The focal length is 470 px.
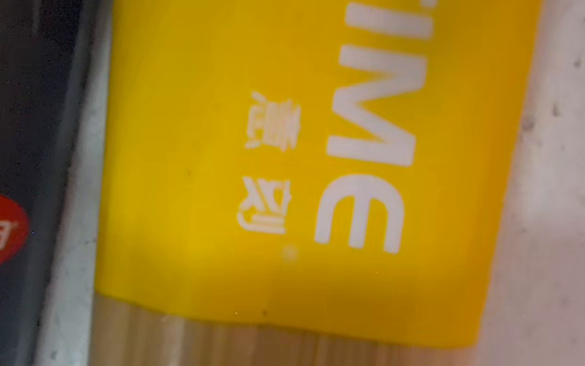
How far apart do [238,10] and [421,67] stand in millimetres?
32

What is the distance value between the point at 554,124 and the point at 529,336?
1.74 inches

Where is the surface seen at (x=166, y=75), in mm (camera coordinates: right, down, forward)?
(-22, -17, 86)

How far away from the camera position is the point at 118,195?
0.292ft

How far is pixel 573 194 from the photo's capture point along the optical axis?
0.107 metres

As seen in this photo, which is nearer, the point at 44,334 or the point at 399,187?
the point at 399,187

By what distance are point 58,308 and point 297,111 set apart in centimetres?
8.0

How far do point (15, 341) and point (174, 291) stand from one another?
0.166ft

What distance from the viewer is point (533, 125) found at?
0.108m

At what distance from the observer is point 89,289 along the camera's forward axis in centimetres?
11.6

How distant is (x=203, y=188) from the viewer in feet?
0.270

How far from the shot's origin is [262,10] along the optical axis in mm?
84

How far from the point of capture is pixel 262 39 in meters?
0.084

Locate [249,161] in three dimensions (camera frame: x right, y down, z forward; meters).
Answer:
(-0.008, -0.003, 0.082)

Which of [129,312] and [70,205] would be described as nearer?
[129,312]

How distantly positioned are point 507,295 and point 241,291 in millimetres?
64

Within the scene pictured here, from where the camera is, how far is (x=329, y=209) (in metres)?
0.083

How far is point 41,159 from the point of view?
10.2 centimetres

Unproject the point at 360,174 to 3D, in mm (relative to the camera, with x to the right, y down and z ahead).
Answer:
(11, -1, 84)

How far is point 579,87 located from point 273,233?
0.074 meters
